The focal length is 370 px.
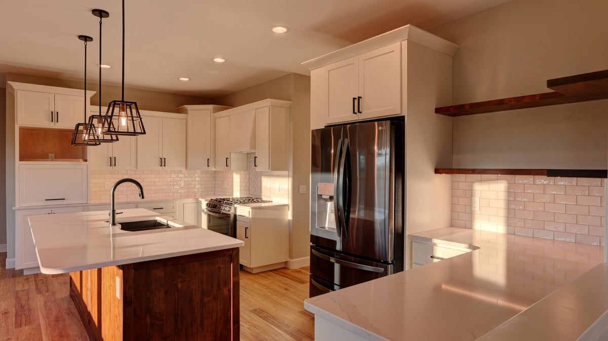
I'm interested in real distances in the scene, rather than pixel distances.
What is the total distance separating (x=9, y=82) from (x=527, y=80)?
549cm

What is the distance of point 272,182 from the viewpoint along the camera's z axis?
530cm

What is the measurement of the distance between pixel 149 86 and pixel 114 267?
4.19 m

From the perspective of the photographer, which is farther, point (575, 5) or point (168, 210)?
point (168, 210)

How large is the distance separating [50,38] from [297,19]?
2445 millimetres

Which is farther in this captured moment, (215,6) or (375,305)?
(215,6)

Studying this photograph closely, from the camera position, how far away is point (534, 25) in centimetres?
262

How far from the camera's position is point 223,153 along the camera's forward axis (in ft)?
19.0

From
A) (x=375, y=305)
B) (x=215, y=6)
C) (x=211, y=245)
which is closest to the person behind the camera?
(x=375, y=305)

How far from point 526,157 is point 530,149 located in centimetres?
6

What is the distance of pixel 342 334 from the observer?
42.9 inches

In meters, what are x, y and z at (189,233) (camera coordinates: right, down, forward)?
(-0.83, 0.46, 2.71)

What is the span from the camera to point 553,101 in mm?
2375

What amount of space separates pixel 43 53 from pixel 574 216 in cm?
516

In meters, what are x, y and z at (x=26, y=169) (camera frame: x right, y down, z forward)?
(-3.45, -0.01, 4.61)

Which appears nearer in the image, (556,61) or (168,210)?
(556,61)

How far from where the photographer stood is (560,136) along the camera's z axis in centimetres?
248

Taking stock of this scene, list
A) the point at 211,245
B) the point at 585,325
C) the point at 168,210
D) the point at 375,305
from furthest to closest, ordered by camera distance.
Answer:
1. the point at 168,210
2. the point at 211,245
3. the point at 375,305
4. the point at 585,325

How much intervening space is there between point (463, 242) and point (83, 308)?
3070 mm

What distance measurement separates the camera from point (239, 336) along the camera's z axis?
268cm

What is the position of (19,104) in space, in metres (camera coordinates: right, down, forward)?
(-3.48, -0.81, 4.54)

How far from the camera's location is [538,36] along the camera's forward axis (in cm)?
261

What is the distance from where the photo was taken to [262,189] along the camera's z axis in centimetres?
550
